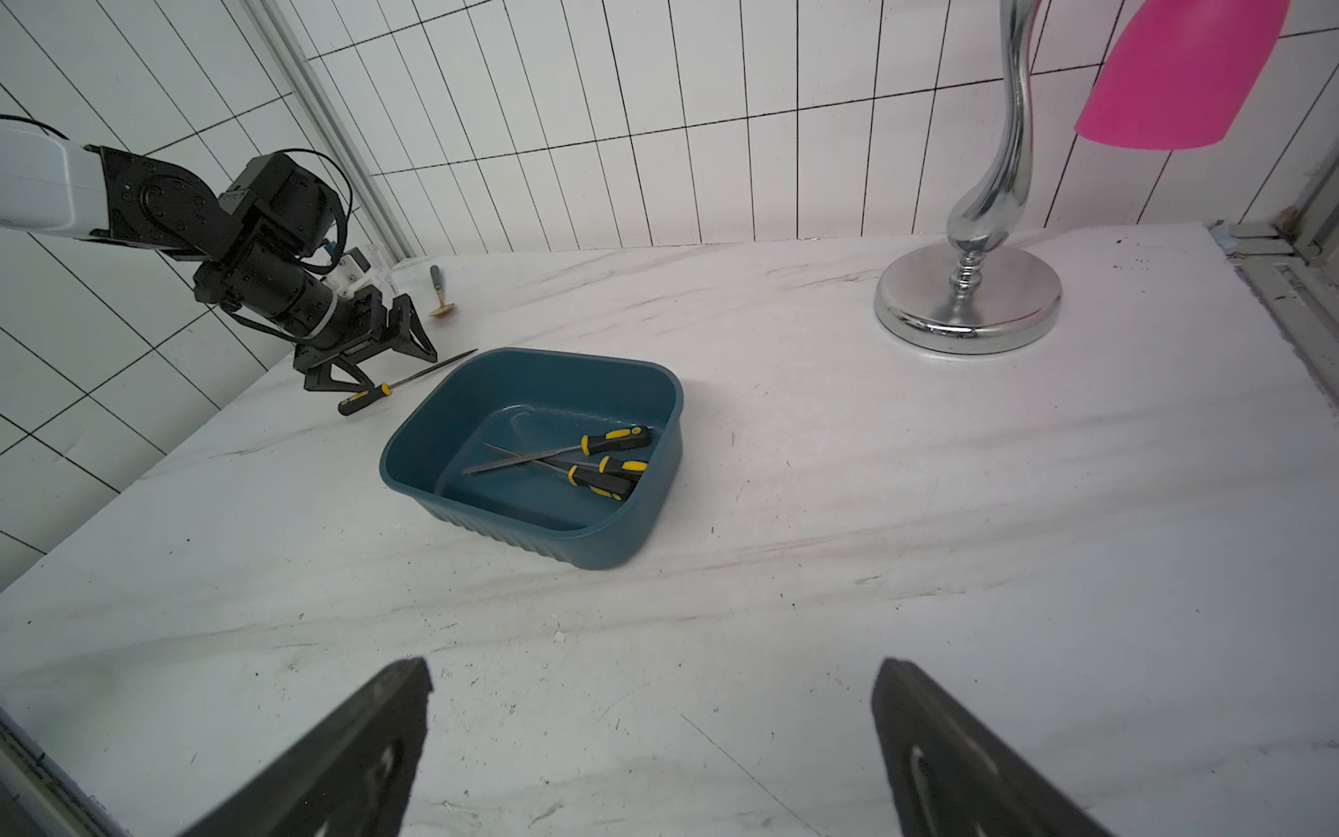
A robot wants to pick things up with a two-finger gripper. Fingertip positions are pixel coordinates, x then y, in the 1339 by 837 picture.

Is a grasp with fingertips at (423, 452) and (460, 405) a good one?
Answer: No

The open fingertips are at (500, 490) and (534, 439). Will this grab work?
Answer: Yes

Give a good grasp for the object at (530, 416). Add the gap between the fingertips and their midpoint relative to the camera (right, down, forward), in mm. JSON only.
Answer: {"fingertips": [[547, 483], [575, 439]], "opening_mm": 50, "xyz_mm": [-83, 35, 429]}

